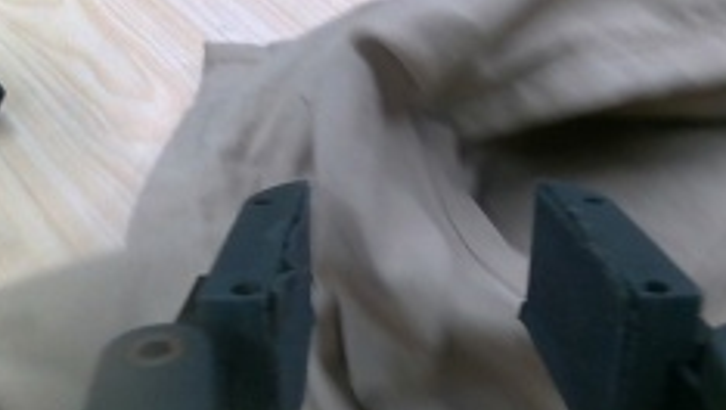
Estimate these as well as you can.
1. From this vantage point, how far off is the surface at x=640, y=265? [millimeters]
It's 79mm away.
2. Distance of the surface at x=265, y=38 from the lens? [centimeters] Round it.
The camera is 31cm from the surface at x=265, y=38.
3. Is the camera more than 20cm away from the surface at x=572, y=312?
no
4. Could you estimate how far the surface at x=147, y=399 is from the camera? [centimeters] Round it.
6cm or so.
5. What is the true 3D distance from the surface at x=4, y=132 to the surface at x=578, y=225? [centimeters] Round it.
approx 27cm
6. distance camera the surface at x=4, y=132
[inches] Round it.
The camera is 11in from the surface at x=4, y=132.
